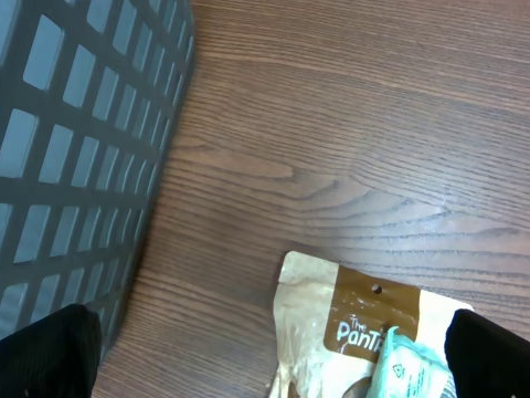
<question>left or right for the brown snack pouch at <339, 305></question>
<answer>right</answer>
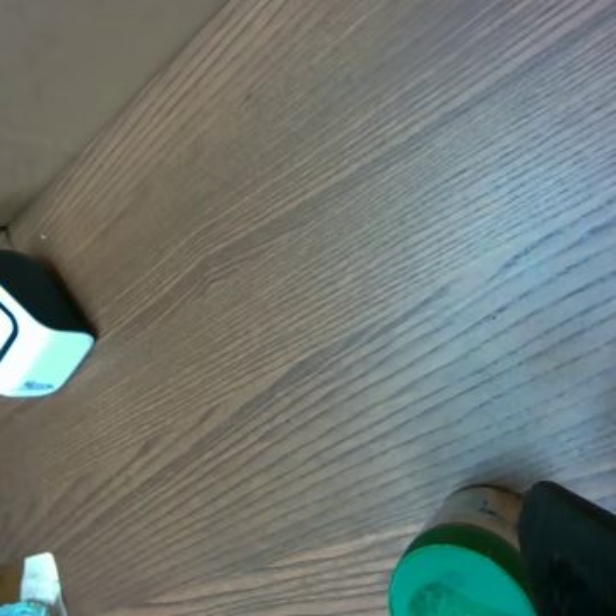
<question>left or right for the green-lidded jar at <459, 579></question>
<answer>right</answer>
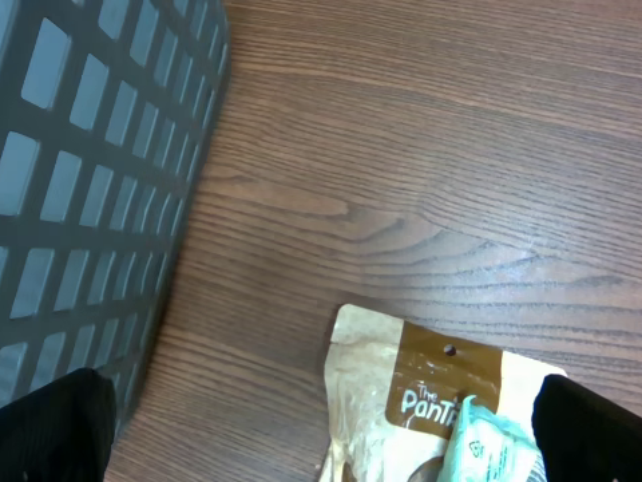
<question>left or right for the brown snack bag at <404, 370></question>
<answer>right</answer>
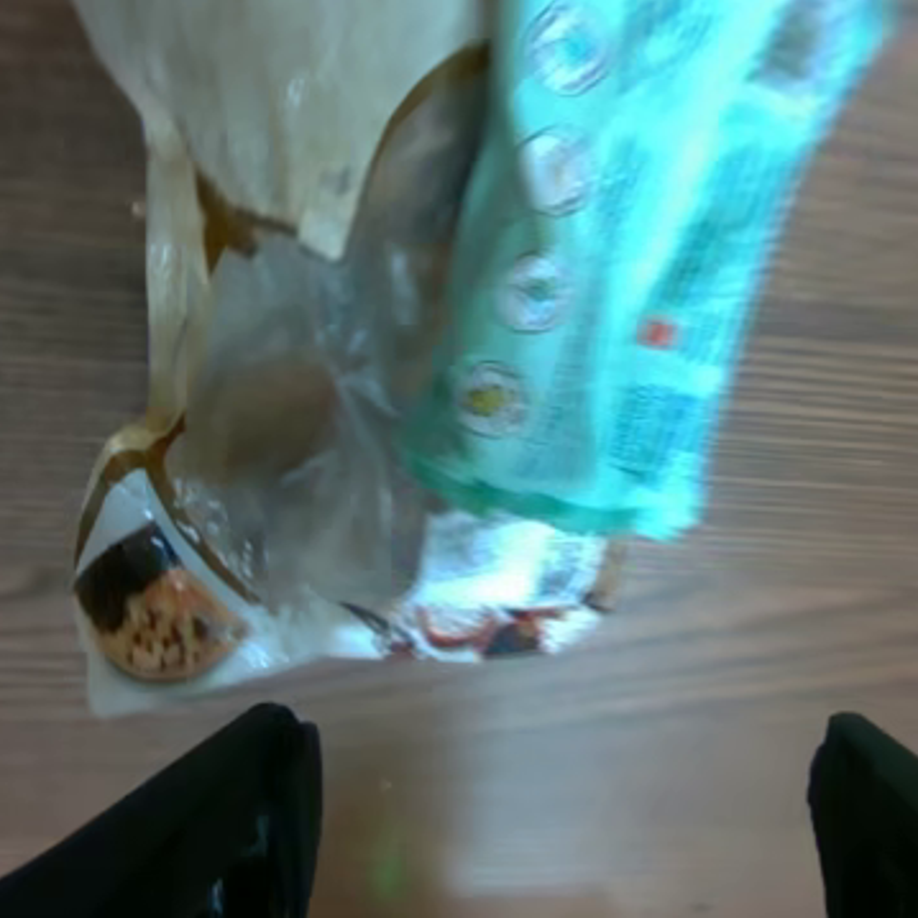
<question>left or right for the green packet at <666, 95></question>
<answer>right</answer>
